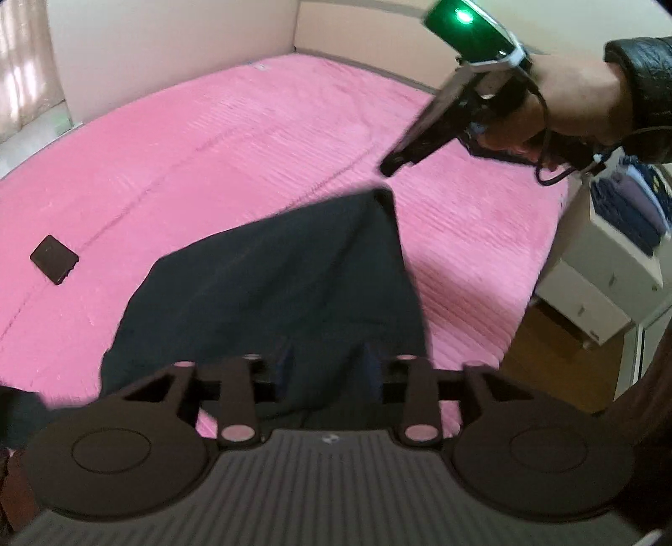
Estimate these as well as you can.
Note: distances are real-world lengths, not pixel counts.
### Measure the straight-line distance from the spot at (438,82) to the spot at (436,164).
Approx. 594 millimeters.

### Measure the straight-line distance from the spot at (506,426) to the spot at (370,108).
Approx. 937 millimeters.

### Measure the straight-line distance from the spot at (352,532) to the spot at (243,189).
Approx. 595 millimeters.

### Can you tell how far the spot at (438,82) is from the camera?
Approx. 1018 millimeters.

